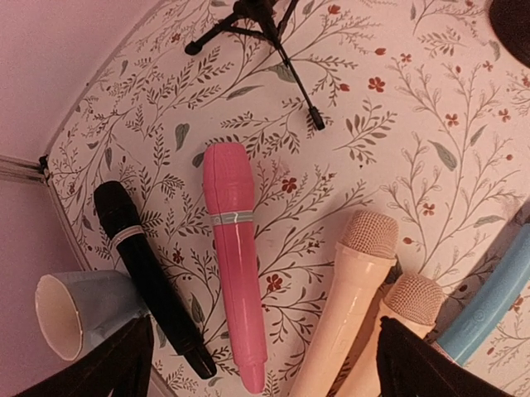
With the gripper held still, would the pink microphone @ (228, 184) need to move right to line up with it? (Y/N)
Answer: Y
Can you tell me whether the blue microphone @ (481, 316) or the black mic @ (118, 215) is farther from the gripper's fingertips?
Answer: The black mic
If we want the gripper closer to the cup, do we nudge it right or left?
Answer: Left
